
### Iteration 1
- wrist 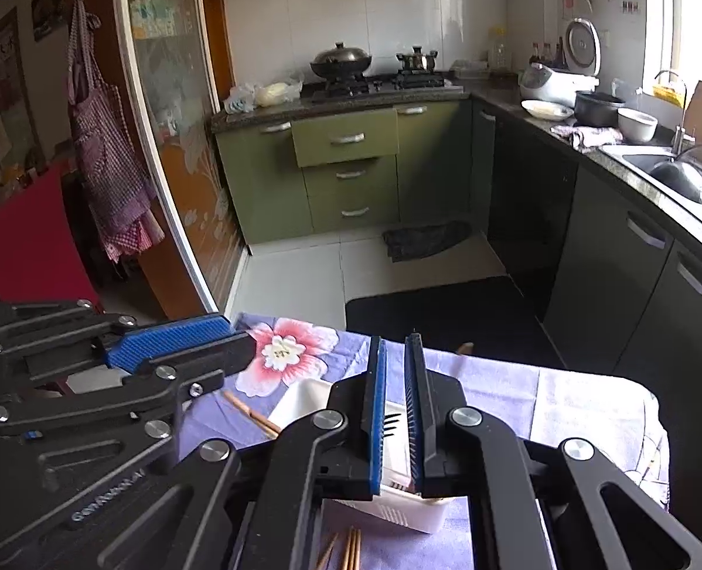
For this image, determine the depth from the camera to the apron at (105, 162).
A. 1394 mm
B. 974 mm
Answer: B
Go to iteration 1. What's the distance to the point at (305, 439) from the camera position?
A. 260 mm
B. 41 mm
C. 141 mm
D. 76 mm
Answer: D
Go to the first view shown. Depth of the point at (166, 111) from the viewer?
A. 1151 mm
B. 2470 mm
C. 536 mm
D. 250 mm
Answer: A

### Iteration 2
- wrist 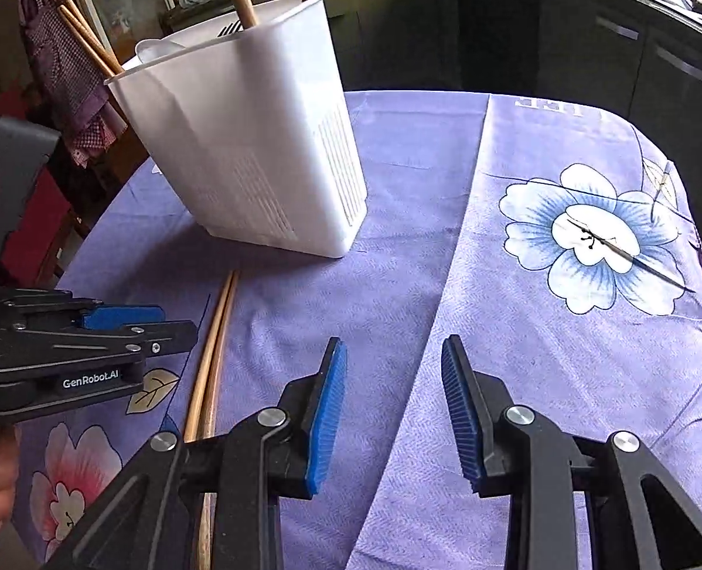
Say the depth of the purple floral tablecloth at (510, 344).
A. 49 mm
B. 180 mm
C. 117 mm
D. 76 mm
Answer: B
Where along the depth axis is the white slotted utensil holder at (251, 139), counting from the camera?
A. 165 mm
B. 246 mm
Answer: A
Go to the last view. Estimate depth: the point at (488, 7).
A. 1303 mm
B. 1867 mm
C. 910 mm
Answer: C
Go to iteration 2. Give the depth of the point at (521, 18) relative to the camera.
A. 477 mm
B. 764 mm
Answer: B
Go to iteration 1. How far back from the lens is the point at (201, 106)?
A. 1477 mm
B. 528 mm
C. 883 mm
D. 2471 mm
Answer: A
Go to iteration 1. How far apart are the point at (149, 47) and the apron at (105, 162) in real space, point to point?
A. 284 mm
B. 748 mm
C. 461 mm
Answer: C
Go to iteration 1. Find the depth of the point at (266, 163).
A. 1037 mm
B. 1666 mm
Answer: B
